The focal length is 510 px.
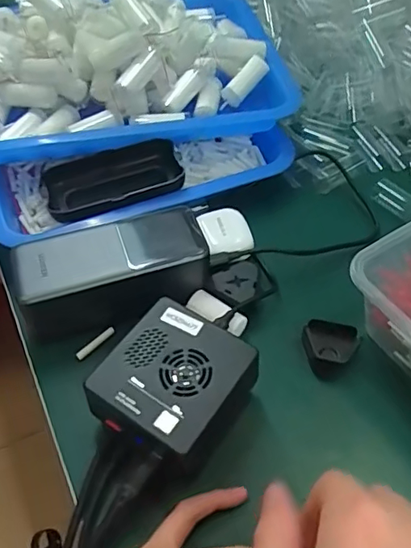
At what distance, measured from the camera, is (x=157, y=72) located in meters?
0.443

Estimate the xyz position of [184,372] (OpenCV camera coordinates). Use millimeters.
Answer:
(-12, 56, 295)

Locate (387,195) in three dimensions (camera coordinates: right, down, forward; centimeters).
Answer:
(16.2, -7.0, 44.9)

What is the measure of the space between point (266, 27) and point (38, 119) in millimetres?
264

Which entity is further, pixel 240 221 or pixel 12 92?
pixel 12 92

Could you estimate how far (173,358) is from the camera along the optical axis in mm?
299

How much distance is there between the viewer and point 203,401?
281 millimetres

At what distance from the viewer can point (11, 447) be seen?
1.034 m

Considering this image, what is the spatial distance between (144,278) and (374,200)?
9.06 inches

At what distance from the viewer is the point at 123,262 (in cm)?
34.0

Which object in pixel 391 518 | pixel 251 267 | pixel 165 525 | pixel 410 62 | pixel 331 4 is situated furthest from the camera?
pixel 331 4

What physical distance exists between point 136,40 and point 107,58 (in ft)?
0.096

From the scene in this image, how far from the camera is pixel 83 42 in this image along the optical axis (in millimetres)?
431

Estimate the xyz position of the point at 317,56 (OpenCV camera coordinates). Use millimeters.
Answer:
(122, -236, 547)

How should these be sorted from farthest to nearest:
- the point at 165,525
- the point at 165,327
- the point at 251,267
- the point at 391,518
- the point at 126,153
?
the point at 126,153 > the point at 251,267 > the point at 165,327 > the point at 165,525 > the point at 391,518

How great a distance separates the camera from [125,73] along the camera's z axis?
0.432 m

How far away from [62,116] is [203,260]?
0.640 feet

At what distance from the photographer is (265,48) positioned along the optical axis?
485 mm

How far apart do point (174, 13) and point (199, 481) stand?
0.419m

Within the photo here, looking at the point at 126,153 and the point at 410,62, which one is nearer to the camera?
the point at 126,153

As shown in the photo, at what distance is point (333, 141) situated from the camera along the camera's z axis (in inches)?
18.94

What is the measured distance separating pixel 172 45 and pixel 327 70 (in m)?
0.176

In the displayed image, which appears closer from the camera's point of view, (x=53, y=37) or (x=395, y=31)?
(x=53, y=37)
